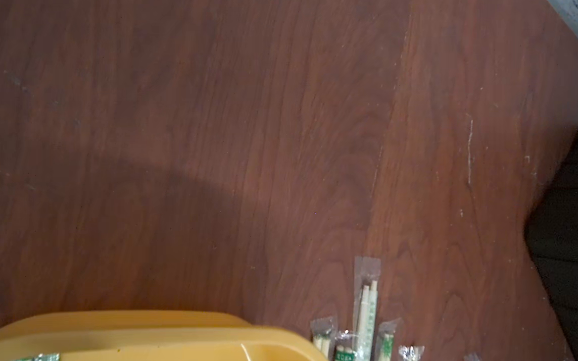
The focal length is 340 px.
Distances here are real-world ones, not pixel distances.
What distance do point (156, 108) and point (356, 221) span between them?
0.466 feet

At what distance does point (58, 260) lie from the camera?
15.0cm

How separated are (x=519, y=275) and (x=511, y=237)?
0.039 meters

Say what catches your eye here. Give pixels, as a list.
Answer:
- box (135, 329)

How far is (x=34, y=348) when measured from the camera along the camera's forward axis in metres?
0.097

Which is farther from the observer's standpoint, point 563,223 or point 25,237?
point 563,223

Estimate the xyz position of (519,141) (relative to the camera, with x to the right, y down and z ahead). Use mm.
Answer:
(226, -35, 334)

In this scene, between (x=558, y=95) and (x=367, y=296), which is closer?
(x=367, y=296)

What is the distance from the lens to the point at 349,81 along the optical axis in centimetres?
23.4

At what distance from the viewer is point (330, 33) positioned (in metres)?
0.227

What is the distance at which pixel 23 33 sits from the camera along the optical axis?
147 mm

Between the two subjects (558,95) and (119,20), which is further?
(558,95)

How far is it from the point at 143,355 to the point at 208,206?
0.248 feet

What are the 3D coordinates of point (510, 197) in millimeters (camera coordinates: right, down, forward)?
(212, 16, 325)

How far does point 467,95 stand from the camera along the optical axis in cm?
29.5

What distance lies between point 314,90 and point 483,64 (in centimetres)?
18.6

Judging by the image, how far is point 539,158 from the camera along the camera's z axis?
35.2 centimetres

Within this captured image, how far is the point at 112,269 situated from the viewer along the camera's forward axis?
160 millimetres
